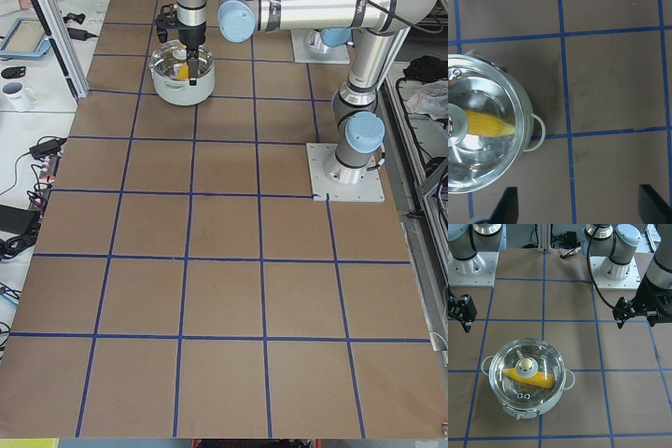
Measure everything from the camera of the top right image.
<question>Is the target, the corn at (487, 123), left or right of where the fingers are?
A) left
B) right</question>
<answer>A</answer>
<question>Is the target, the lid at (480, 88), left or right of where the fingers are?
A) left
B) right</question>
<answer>A</answer>
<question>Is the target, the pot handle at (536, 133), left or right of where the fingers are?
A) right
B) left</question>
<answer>B</answer>
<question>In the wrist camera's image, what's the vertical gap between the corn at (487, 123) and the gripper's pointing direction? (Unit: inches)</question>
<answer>Up by 0.7 inches.</answer>
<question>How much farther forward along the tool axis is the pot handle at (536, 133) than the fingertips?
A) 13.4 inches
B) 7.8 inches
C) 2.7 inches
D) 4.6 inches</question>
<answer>A</answer>
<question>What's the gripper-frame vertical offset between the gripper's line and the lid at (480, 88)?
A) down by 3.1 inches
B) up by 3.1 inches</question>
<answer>B</answer>
